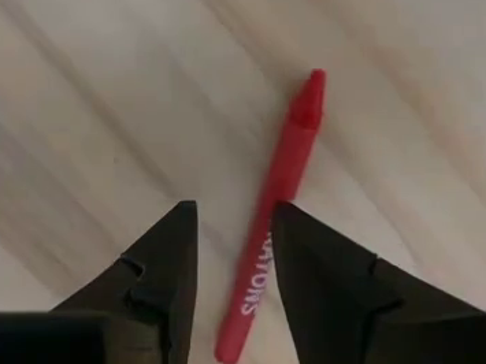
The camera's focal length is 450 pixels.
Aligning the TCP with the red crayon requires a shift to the right.
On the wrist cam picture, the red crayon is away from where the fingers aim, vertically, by 21 mm up.
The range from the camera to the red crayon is 105 mm.
